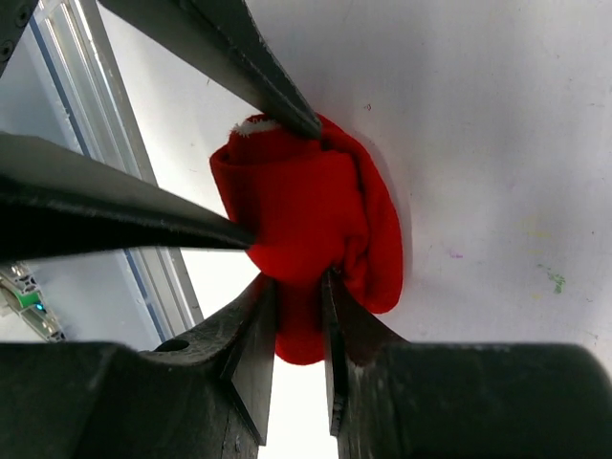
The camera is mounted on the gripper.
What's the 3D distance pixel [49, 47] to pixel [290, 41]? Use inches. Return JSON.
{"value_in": 8}
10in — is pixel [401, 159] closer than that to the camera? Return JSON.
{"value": true}
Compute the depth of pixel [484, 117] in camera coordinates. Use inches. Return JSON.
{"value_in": 4}
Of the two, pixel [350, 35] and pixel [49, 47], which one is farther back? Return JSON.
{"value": "pixel [49, 47]"}
